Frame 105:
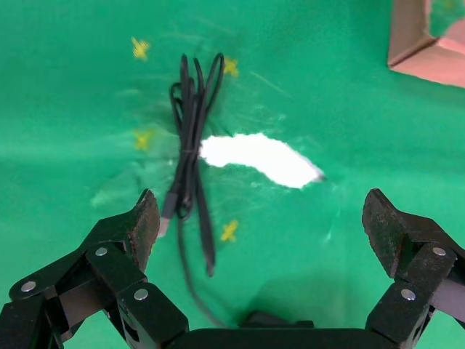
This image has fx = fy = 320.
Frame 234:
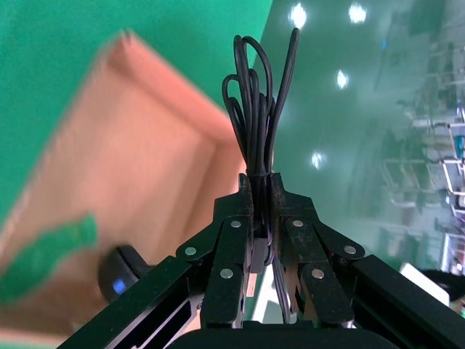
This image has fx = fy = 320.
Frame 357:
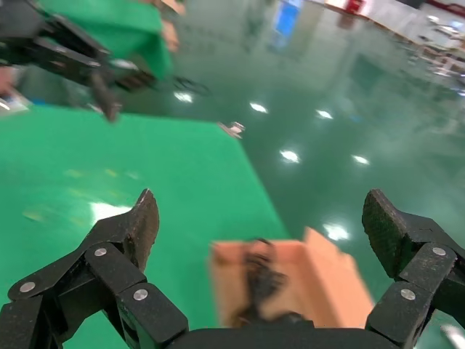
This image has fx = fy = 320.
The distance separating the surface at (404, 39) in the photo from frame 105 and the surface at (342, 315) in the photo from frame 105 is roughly 20.1cm.
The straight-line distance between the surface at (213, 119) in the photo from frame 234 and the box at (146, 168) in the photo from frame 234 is 11.5cm.
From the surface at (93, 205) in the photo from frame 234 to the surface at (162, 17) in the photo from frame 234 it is 24.8cm.
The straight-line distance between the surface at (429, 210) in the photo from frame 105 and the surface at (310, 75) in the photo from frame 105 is 13.8cm.
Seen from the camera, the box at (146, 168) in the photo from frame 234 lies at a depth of 41.2cm.
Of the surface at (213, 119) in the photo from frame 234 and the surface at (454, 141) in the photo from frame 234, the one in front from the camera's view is the surface at (213, 119) in the photo from frame 234.
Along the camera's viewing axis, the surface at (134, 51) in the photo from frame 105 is 20.8cm out.
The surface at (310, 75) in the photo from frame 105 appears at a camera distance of 22.9cm.
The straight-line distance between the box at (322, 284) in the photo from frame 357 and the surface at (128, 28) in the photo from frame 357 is 178.4cm.
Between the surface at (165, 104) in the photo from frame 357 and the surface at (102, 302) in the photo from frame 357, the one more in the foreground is the surface at (102, 302) in the photo from frame 357.
